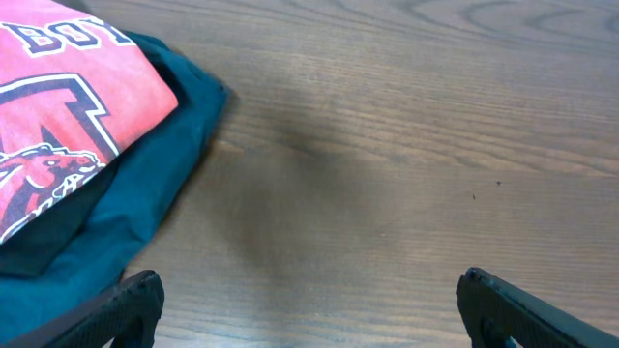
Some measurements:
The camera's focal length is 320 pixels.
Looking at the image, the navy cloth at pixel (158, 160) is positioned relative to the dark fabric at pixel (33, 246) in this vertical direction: up.
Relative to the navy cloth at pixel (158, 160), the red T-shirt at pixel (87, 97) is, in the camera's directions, 1.4 centimeters to the left, 3.7 centimeters up and 6.4 centimeters back.
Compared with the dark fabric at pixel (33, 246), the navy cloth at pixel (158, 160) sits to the right in the photo.
